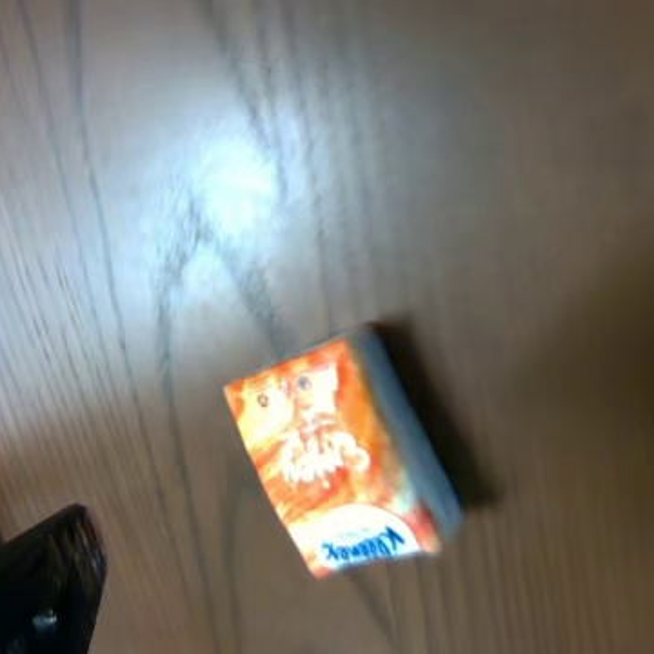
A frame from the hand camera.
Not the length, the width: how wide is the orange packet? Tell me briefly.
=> Approximately 56 millimeters.
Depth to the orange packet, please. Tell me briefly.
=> The camera is 182 millimeters from the orange packet.
